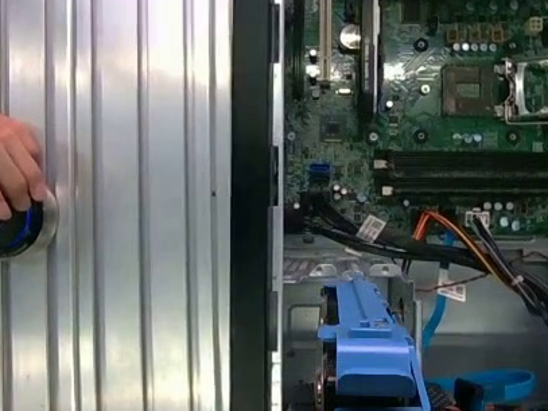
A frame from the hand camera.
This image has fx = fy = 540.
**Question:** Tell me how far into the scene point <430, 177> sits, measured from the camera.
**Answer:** About 414 millimeters.

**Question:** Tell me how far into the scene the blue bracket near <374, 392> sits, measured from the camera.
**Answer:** About 117 millimeters.

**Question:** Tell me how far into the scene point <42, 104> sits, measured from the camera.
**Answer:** About 476 millimeters.

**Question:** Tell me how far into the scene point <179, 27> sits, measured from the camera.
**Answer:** About 465 millimeters.

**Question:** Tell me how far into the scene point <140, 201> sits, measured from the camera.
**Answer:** About 467 millimeters.

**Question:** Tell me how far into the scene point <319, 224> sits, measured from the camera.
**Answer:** About 382 millimeters.

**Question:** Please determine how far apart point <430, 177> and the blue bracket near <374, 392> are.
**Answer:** About 320 millimeters.

